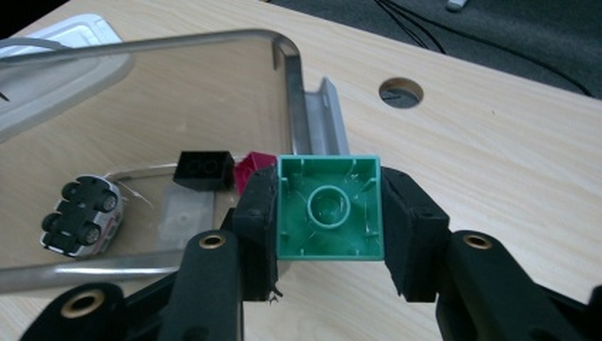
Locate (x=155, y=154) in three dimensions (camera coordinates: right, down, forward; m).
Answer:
(-0.154, -0.017, 0.327)

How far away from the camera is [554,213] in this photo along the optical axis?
0.863 ft

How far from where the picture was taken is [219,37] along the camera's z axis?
0.215 m

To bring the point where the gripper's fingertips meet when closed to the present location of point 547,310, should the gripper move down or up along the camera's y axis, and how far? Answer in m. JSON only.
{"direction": "down", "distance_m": 0.016}

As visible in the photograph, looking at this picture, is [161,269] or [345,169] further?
[161,269]

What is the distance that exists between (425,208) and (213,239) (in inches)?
1.99

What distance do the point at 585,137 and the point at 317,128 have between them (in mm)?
286

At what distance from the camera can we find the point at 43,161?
0.334 m

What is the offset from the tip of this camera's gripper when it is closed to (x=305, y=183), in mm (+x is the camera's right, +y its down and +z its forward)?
(-7, -2, -13)

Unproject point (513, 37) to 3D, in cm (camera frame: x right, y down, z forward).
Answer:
(91.4, -57.0, 131.5)

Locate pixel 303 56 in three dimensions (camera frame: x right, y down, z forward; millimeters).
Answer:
(3, -145, 392)

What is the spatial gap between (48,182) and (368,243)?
36.2cm

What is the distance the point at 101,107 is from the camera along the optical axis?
370mm

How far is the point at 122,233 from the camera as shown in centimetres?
28.1

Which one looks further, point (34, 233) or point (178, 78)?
point (34, 233)

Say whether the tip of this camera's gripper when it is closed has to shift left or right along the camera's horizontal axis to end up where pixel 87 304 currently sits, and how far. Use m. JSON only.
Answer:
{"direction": "left", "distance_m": 0.048}

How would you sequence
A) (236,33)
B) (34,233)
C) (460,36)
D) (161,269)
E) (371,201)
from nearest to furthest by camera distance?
1. (371,201)
2. (161,269)
3. (236,33)
4. (34,233)
5. (460,36)

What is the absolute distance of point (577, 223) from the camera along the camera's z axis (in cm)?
25.7

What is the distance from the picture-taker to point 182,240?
27.1 cm

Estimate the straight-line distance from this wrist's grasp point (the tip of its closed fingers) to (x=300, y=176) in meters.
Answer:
0.016

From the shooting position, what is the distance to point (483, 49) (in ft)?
4.241

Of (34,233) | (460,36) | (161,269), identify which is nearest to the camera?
(161,269)

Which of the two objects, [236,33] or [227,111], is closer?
[236,33]

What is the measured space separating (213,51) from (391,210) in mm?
188

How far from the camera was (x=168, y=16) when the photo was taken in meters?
0.461

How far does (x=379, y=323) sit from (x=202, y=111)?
0.279 meters

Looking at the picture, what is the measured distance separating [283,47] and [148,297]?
0.581 feet
